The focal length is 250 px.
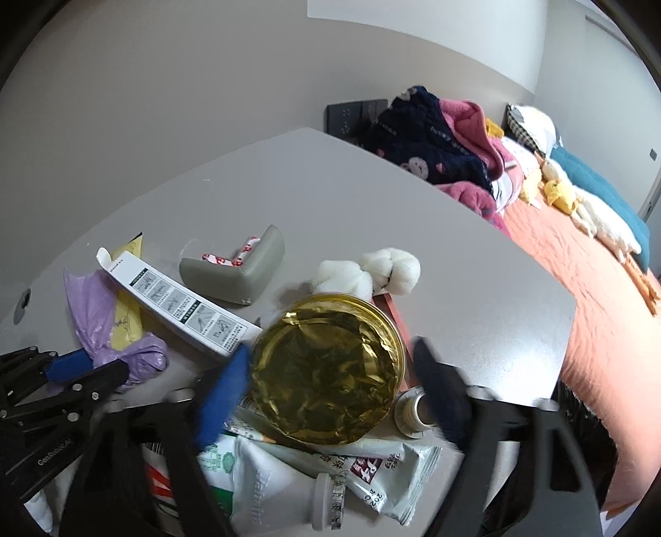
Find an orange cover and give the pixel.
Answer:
[578,289]

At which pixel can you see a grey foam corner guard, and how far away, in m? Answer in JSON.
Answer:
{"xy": [236, 273], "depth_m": 0.157}

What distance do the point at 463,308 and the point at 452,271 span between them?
0.124ft

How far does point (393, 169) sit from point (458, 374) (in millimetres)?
290

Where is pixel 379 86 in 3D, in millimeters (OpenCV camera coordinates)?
(103, -412, 424)

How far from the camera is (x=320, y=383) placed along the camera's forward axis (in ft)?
0.337

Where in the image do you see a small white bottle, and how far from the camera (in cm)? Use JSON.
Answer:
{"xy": [413, 413], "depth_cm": 11.5}

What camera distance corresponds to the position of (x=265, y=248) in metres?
0.172

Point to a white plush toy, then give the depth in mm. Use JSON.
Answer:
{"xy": [372, 273], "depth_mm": 160}

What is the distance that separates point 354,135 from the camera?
0.474 m

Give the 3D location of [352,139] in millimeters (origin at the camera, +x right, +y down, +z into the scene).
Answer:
(44, -293, 477)

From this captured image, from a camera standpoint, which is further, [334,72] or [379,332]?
[334,72]

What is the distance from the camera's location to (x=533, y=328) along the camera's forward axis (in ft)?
0.554

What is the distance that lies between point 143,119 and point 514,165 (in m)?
0.837

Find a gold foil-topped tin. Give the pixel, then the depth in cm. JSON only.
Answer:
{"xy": [326, 368], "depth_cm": 10.3}

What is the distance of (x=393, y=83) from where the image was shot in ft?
1.438

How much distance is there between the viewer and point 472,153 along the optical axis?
1.171 ft

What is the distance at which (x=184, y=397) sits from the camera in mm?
68

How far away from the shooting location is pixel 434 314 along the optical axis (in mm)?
179

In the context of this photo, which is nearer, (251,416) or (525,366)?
(251,416)

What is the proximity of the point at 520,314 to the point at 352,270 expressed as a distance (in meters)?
0.160
